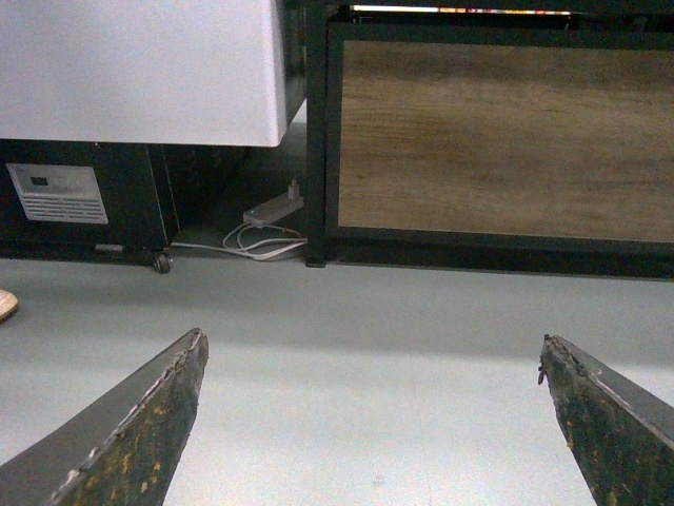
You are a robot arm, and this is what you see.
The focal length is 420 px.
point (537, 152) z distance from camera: 894 mm
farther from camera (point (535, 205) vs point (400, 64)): Point (535, 205)
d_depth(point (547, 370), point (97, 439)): 32 mm
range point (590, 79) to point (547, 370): 929 mm
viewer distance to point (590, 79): 817 mm
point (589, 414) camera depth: 84 mm
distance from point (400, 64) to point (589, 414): 850 mm
